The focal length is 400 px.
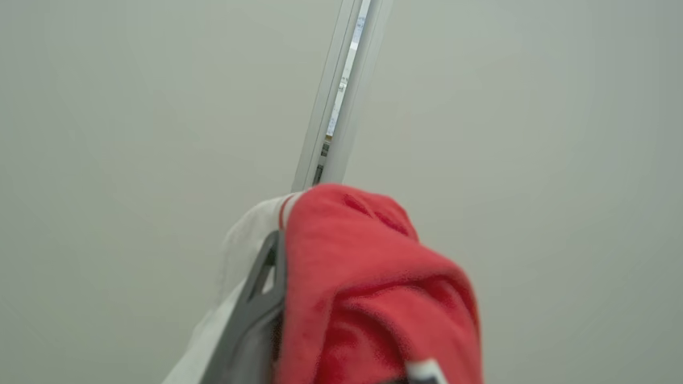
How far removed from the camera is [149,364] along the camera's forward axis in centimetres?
58.9

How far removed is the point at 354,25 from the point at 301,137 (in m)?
0.191

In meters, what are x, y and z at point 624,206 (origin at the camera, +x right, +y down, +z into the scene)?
(0.527, 0.028, 0.775)

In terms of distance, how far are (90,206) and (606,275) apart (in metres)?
0.919

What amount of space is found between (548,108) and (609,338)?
0.468 meters

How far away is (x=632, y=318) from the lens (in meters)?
0.800

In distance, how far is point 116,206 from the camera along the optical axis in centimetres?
56.5

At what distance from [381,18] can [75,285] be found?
629 mm

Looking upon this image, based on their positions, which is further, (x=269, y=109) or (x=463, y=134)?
(x=463, y=134)

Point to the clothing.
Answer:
[372,281]

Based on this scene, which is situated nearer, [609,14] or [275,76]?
[275,76]

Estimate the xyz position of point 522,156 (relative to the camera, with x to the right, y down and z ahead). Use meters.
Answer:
(0.310, -0.061, 0.719)

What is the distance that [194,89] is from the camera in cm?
58.7

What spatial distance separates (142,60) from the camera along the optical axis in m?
0.566

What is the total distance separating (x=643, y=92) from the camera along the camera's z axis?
77.1 centimetres

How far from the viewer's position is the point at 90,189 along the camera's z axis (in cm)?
55.5

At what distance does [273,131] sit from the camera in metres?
0.621

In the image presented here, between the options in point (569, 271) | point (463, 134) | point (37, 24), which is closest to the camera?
point (37, 24)
